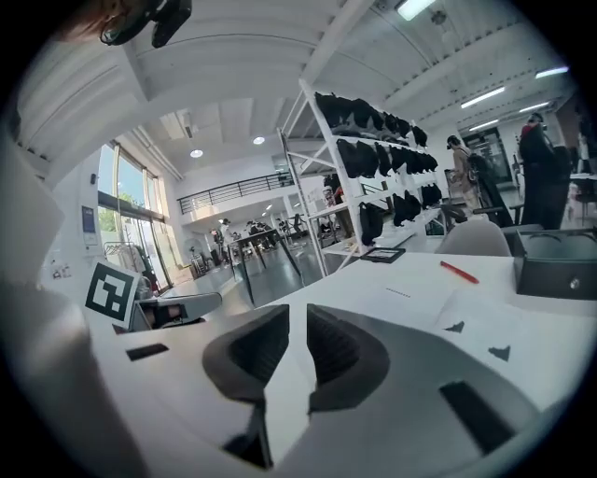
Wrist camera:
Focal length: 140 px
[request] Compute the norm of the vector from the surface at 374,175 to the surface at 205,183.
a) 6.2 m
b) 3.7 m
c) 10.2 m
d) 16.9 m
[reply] a)
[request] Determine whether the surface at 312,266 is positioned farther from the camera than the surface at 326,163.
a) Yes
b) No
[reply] a)
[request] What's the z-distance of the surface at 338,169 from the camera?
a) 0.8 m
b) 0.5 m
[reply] a)
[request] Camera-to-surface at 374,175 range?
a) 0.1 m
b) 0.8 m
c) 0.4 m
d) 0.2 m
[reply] b)
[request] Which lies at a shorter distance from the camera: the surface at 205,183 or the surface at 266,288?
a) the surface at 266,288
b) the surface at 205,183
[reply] a)
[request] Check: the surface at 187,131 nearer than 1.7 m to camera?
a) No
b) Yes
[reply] a)
